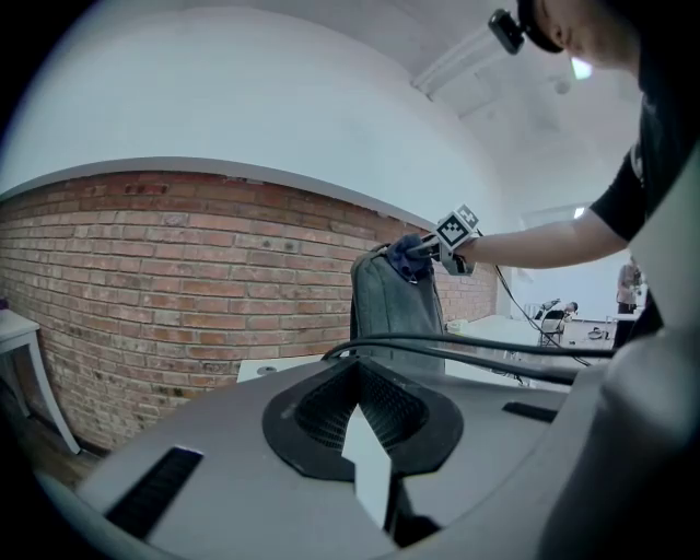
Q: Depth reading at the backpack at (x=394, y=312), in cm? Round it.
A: approx. 37 cm
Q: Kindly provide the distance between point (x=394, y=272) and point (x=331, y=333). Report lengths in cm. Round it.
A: approx. 41 cm
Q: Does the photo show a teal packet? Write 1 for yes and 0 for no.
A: 0
